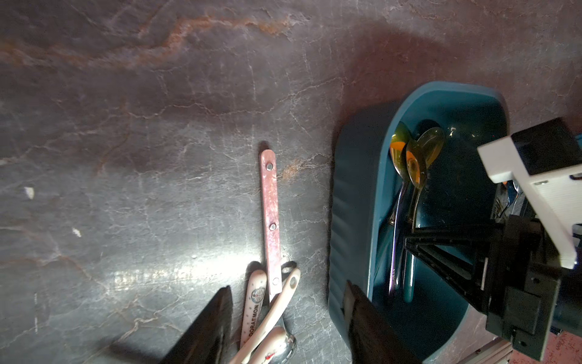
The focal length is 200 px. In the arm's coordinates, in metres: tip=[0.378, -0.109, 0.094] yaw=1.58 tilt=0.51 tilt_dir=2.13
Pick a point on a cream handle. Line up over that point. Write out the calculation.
Cream handle: at (282, 301)
Spot straight below the gripper: (246, 227)
Error right in the picture ≈ 0.025 m
Error up in the picture ≈ -0.064 m
Picture right, in the arm's axes = (cos(yaw), sin(yaw)) = (cos(1.58), sin(1.58)) = (-0.009, 1.000)
Picture up, in the arm's axes = (-sin(yaw), cos(yaw)) = (-1.000, -0.009)
Move = error right * picture right + error up * picture up = 0.025 * (-0.009, 1.000) + (-0.064) * (-1.000, -0.009) = (0.064, 0.026) m
New position = tip + move = (0.378, -0.109) + (0.064, 0.026) = (0.442, -0.083) m
Length of the move = sqrt(0.064^2 + 0.026^2) = 0.069 m
Already lined up (within 0.02 m)? 0.069 >= 0.02, so no
